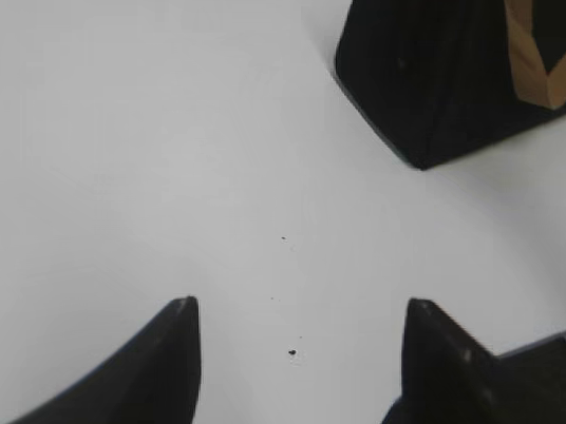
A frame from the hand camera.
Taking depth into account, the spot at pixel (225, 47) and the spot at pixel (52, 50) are 6.2 inches apart.
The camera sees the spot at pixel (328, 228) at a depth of 14.8 inches.
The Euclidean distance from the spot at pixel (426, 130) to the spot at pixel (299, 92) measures 5.0 inches.
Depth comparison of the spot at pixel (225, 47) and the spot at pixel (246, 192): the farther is the spot at pixel (225, 47).
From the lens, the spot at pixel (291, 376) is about 12.4 inches away.
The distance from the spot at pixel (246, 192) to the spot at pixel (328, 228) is 2.7 inches.
